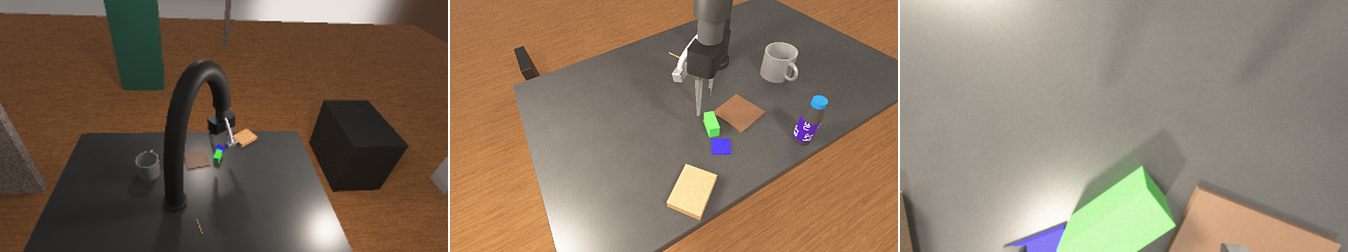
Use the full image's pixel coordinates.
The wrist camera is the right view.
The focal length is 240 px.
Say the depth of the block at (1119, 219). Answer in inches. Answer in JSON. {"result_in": 4.8}
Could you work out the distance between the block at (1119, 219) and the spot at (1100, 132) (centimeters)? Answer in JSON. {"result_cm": 5.2}
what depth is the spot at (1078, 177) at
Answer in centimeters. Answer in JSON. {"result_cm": 15.3}
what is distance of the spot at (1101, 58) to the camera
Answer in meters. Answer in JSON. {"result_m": 0.140}
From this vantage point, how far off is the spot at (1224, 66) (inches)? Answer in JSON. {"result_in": 5.5}
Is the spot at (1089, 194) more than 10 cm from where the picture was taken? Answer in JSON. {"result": true}
